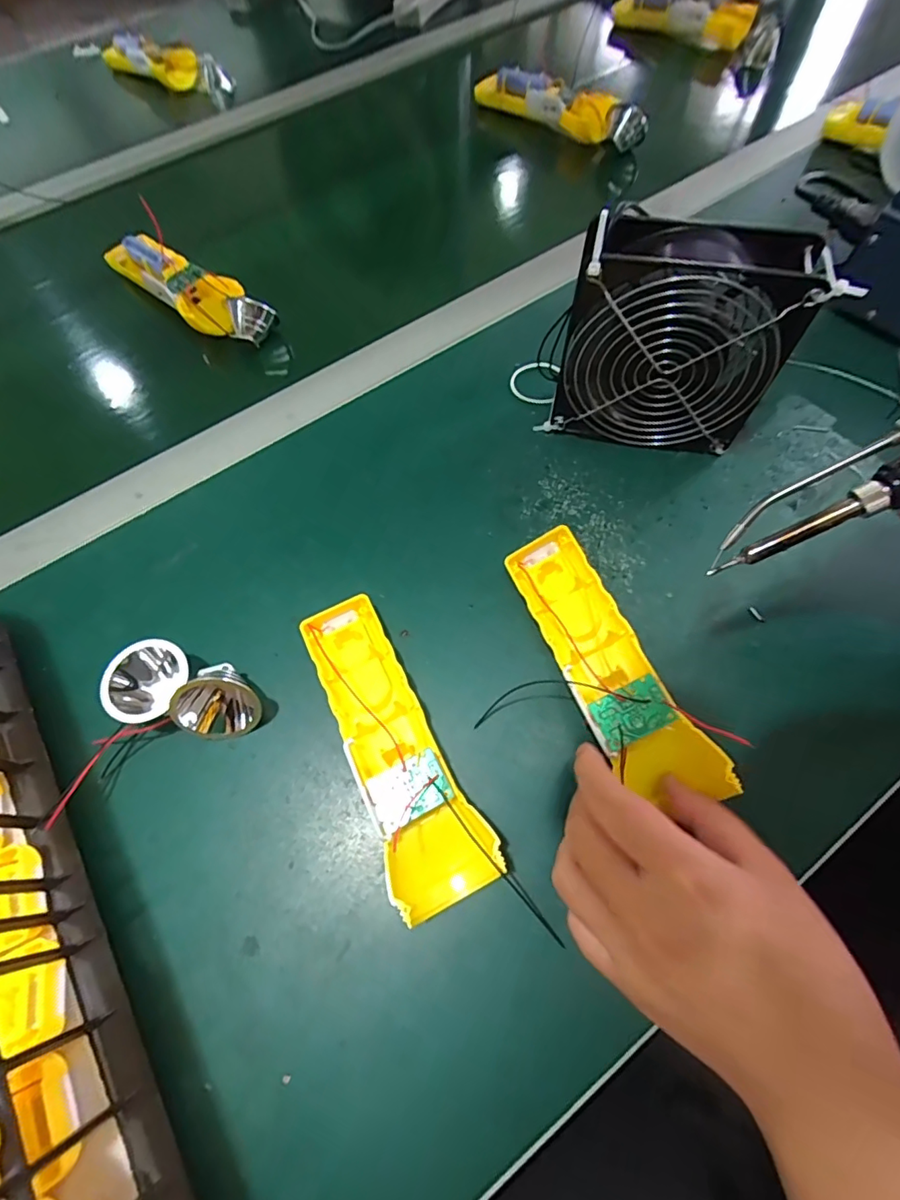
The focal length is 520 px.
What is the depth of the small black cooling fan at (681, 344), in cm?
31.0
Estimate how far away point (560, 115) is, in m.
0.534
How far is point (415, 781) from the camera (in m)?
0.256
